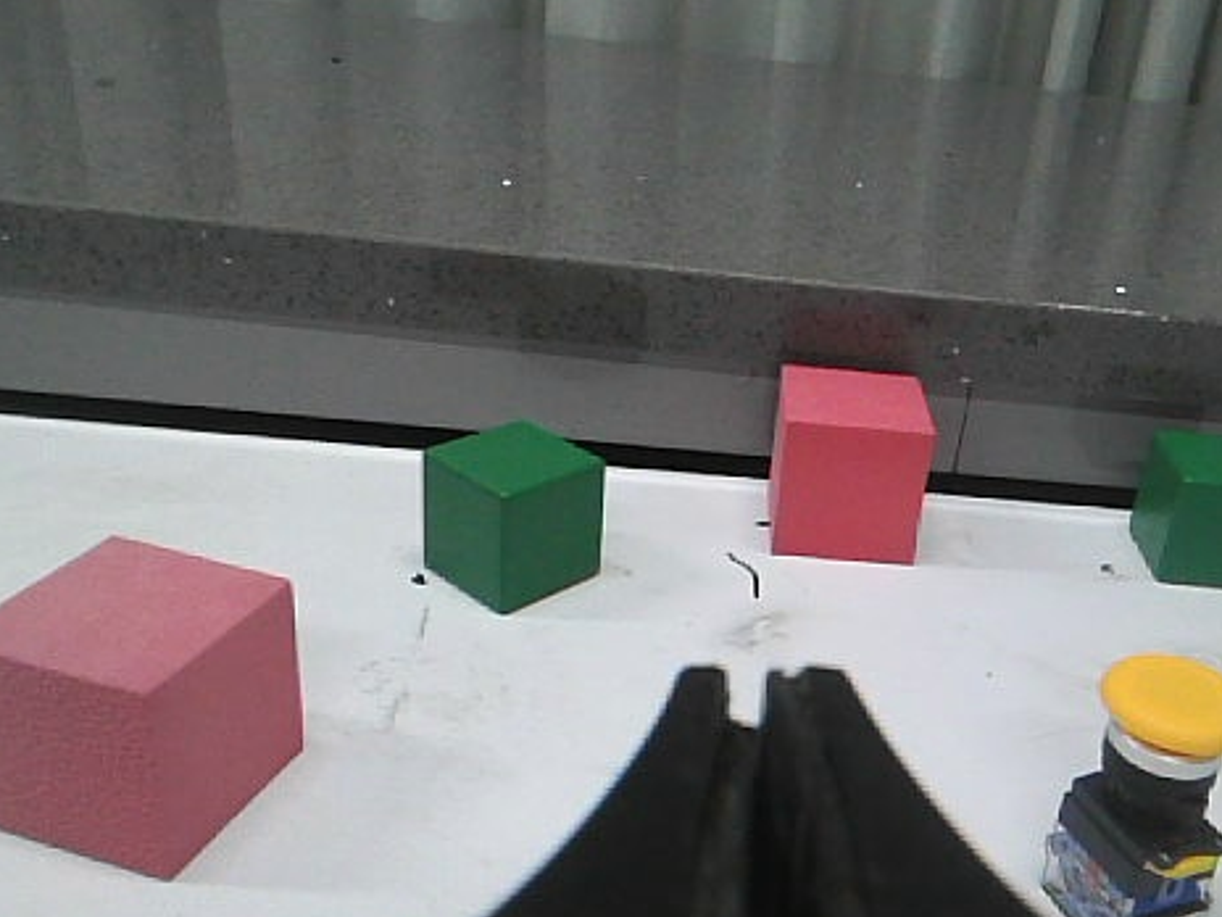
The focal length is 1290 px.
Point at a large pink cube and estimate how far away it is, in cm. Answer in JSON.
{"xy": [127, 694], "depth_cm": 31.4}
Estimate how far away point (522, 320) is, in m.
0.56
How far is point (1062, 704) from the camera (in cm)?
45.4
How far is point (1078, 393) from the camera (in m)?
0.57
